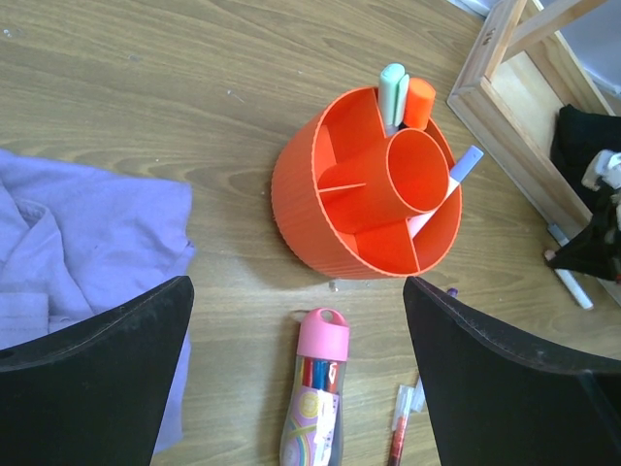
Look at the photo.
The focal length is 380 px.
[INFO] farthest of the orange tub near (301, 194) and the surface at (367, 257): surface at (367, 257)
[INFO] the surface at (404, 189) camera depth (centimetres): 31.6
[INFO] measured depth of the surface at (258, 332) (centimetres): 31.8
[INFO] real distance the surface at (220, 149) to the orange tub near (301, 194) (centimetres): 10.0
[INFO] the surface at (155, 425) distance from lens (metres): 0.117
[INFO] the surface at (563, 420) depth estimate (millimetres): 57
